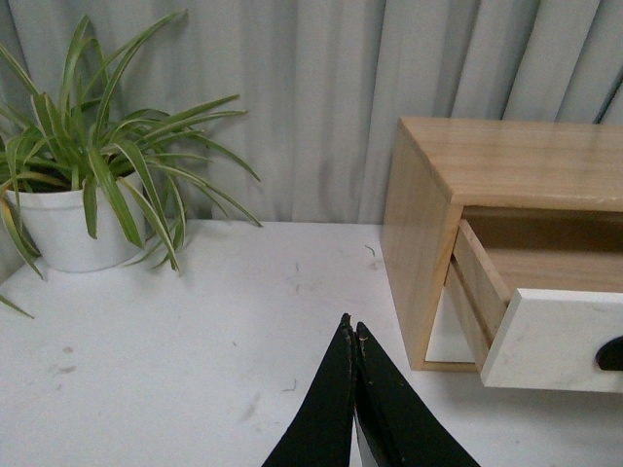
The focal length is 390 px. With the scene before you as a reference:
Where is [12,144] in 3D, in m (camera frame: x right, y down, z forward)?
(-0.341, -0.108, 0.438)

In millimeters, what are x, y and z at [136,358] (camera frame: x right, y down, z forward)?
(-190, 130, 420)

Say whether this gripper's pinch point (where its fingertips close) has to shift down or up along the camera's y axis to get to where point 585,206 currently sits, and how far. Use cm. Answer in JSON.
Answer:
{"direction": "up", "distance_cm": 4.8}

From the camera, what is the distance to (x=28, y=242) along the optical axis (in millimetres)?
543

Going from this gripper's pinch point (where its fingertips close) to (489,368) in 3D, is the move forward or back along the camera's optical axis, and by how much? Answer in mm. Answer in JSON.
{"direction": "forward", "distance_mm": 149}

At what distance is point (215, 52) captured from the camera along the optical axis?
54.4cm

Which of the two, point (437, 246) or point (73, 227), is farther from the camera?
point (73, 227)

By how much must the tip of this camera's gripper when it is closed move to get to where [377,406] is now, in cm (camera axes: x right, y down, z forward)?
(0.3, 0.9, -3.1)

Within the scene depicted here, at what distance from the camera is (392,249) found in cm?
53.7

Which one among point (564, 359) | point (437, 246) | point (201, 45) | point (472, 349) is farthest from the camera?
point (201, 45)

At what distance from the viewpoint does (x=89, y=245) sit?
518mm

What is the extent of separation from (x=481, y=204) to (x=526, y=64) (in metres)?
0.342

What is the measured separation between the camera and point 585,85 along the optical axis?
0.544 metres

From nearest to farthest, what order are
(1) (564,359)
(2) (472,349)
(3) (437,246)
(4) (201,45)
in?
1. (1) (564,359)
2. (2) (472,349)
3. (3) (437,246)
4. (4) (201,45)

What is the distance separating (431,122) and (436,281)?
263mm

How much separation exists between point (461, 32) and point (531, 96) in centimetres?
13.6

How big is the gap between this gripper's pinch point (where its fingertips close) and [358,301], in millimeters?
427

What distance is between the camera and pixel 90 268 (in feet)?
1.768

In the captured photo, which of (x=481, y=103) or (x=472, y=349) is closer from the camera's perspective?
(x=472, y=349)

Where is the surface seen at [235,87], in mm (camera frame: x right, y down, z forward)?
(-113, -224, 570)

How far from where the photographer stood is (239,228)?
67.7 centimetres

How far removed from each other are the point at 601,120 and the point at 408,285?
416mm

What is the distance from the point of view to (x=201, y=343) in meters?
0.443

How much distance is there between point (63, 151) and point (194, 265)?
22.5 centimetres

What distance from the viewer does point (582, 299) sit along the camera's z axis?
0.715 ft

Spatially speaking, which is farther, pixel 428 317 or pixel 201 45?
pixel 201 45

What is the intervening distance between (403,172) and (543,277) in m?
0.203
